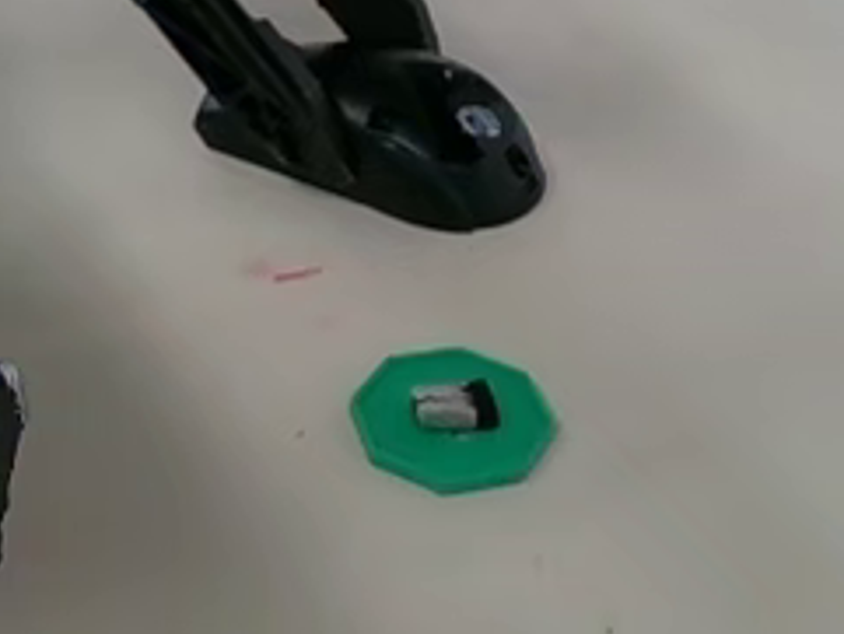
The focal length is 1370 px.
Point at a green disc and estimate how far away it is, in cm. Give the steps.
Pixel: (443, 460)
Endpoints: (361, 386), (541, 455)
Size in the image = sqrt((541 - 361)^2 + (455 - 386)^2) = 193 px
True size: about 4.6 cm
Distance from the camera = focal length * true size / size in the image = 1370 * 4.6 / 193 = 32.7 cm
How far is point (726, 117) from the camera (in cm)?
44.8
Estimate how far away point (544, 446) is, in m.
0.314
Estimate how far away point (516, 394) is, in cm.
32.7
